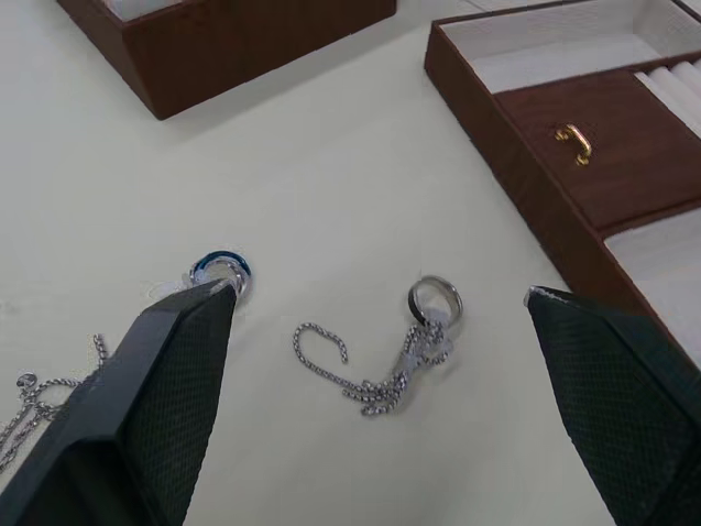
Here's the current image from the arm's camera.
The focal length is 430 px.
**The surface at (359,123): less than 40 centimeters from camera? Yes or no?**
yes

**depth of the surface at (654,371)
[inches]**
2.5 inches, roughly.

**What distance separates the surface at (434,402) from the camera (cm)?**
Approximately 14.8 centimeters.

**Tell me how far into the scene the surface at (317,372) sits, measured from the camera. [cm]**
The depth is 15.3 centimeters.

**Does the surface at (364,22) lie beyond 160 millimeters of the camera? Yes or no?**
yes

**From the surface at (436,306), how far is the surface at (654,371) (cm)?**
Somewhere around 10.3 centimeters.

